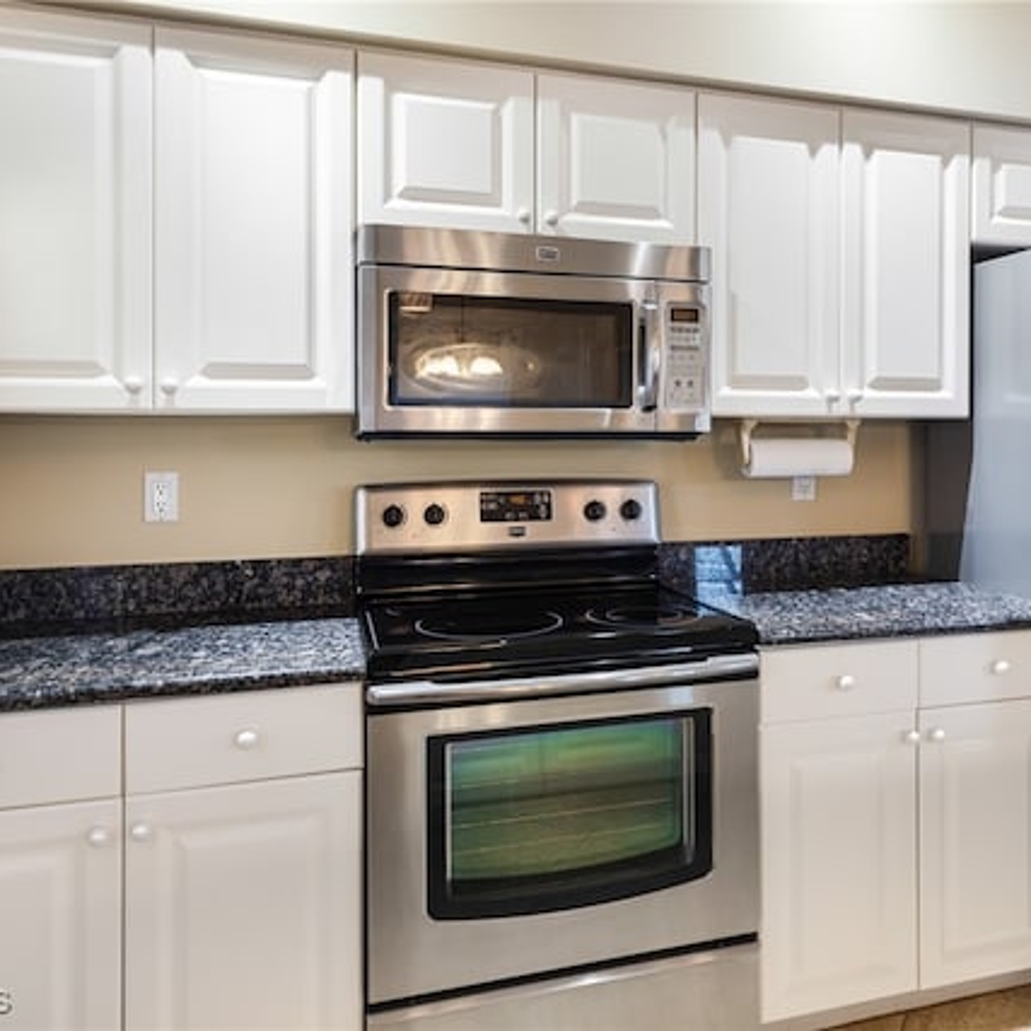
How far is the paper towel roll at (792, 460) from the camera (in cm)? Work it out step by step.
Edges: (747, 457), (854, 457)
Actual size ≈ 29.2 cm
Size in pixels = 854 - 747 = 107 px
Focal length ≈ 910 px
Depth = focal length · actual size / size in pixels = 910 · 29.2 / 107 = 248.3 cm
